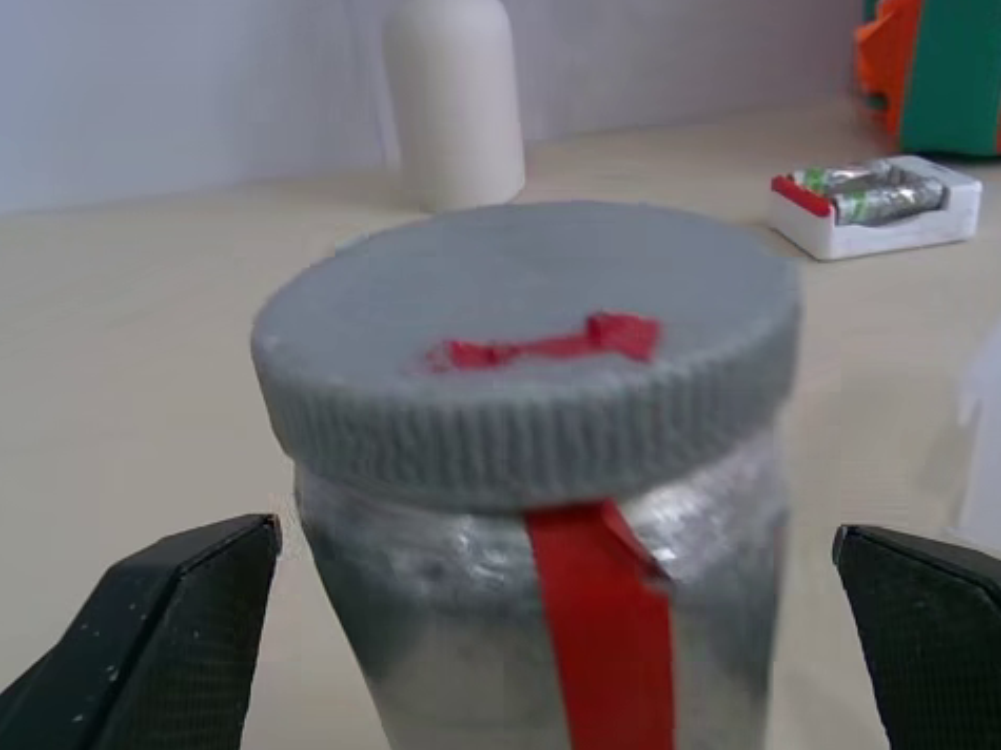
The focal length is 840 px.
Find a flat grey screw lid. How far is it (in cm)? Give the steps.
Position in the image: (525, 346)
Opposite edges: (259, 373), (795, 341)
Apparent size = sqrt((795 - 259)**2 + (373 - 341)**2) = 537 px
Actual size ~ 4.5 cm
Depth = focal length * actual size / apparent size = 840 * 4.5 / 537 = 7.0 cm
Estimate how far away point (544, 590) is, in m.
0.065
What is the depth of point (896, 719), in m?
0.087
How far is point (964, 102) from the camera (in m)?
0.443
